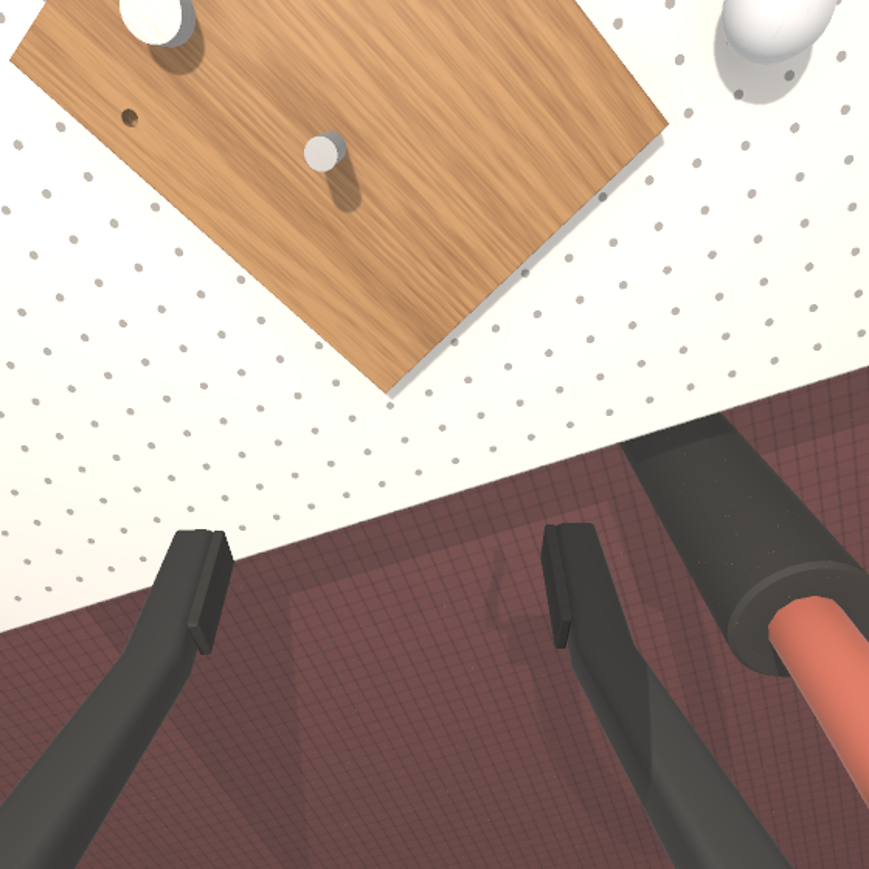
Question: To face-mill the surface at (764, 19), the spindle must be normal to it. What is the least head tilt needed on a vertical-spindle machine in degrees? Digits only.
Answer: 39

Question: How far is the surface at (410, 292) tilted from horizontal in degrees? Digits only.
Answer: 0

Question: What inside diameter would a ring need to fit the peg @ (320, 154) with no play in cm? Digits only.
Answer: 1.2

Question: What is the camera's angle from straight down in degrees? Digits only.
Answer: 27

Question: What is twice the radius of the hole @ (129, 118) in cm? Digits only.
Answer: 0.7

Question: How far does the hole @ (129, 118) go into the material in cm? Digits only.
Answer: 0.7

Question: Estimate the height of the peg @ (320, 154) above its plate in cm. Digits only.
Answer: 3.3

